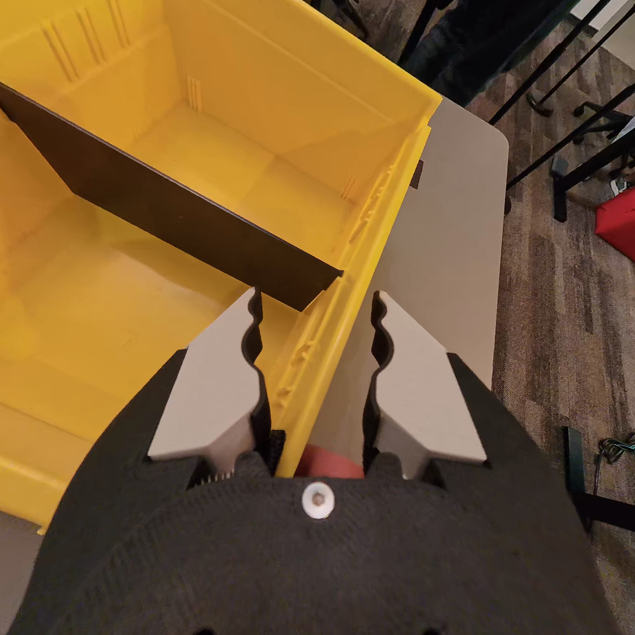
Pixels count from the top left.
Question: between the spot at (132, 619) and the spot at (322, 389) which is further from camera
Answer: spot at (322, 389)

Question: Give me the range from the camera to the spot at (625, 320). Answer in m.
Answer: 1.523

Question: If I'm looking through this camera, how far away is the spot at (197, 89) in m?
Answer: 0.224

Question: I'd like the distance from the camera to the spot at (399, 77). Answer in m.
Answer: 0.174

Question: In terms of distance from the camera, does the spot at (456, 198) exceed the spot at (188, 81)? (yes/no)
Answer: yes

Question: Can you measure the spot at (625, 320) to the spot at (197, 89) in m?
Answer: 2.281

Question: Measure the straight-line distance from the spot at (132, 619) to the spot at (399, 77). Answer in m.
Answer: 0.255

Question: Checking: how far is the spot at (456, 198) from the spot at (188, 81) in m?
Answer: 0.291

